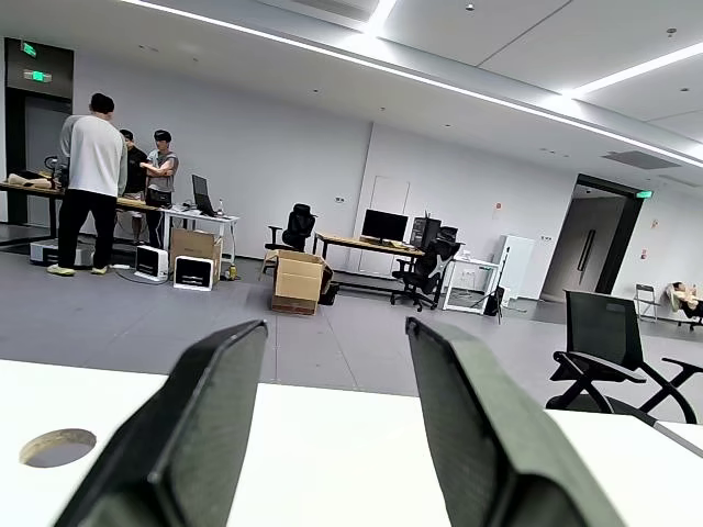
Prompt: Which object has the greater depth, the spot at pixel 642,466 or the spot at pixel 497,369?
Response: The spot at pixel 642,466.

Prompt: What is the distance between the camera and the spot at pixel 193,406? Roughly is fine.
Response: ~6 centimeters.

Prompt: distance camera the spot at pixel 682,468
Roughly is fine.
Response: ~44 centimeters.

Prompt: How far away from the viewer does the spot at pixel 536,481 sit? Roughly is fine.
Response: ~5 centimeters.

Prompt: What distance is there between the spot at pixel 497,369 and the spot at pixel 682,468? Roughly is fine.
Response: ~61 centimeters.

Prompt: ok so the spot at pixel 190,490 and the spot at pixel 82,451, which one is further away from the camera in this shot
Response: The spot at pixel 82,451.

